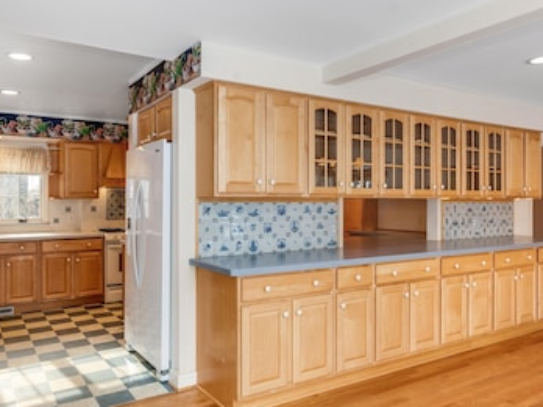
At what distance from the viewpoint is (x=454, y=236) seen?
491 cm

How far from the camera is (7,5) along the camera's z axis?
2.39m

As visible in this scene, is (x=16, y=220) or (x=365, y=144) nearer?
(x=365, y=144)

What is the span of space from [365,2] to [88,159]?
466 centimetres

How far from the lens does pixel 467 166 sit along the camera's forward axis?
4.62 metres

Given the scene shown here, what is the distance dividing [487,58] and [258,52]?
5.44ft

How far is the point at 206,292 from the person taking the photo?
3177 millimetres

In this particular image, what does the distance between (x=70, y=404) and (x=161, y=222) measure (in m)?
1.30

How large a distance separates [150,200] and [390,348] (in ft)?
6.83

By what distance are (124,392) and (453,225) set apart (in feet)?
11.5

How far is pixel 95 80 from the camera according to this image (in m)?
4.24

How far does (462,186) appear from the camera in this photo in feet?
15.0

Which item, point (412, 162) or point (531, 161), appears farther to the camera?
point (531, 161)

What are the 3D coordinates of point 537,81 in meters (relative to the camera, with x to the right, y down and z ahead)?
(2.25, -1.03, 4.10)

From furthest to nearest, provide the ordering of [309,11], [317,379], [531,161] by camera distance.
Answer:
[531,161], [317,379], [309,11]

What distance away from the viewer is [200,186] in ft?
10.7

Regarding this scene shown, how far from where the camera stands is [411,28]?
2.80 m

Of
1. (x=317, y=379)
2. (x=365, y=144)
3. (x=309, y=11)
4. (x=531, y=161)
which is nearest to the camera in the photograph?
(x=309, y=11)

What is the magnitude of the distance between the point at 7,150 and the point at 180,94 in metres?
3.69

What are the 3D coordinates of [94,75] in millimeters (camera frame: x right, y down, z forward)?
(-1572, -1130, 4094)

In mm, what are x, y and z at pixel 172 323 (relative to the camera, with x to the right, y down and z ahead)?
(-714, 860, 3341)

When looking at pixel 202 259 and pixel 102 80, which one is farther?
pixel 102 80

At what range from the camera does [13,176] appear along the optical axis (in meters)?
5.93
